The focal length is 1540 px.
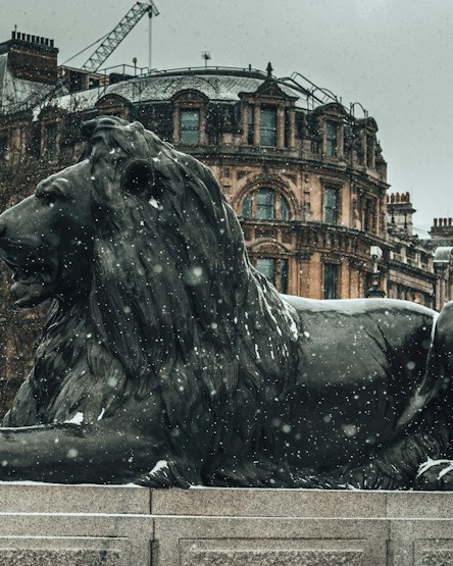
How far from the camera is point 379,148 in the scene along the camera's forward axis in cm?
6607

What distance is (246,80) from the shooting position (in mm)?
62522

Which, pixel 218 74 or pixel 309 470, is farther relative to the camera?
pixel 218 74

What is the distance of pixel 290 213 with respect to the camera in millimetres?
60339

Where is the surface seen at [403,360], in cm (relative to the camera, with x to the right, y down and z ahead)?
(98, 43, 851)

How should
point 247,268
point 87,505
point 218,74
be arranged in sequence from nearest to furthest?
point 87,505 < point 247,268 < point 218,74

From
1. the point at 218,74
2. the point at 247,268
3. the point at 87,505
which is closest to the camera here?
the point at 87,505

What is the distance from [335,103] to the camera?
62036 mm

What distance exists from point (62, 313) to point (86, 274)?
11.2 inches

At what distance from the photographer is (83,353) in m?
7.67

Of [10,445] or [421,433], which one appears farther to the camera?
[421,433]

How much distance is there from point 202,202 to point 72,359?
1043 millimetres

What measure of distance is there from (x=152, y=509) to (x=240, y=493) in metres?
0.47

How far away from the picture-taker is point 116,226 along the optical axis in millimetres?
7663

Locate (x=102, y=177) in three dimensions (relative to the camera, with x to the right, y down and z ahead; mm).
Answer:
(-623, -527, 7746)

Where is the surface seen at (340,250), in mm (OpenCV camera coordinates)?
(4520, -1288, 61365)

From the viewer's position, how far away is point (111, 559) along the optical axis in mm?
6815

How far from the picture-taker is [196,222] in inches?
309

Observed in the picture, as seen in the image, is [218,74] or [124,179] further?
[218,74]

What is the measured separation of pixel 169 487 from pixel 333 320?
1744 mm

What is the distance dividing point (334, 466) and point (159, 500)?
4.58 ft

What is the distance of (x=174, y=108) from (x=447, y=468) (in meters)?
52.2

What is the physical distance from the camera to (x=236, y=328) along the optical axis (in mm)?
7834
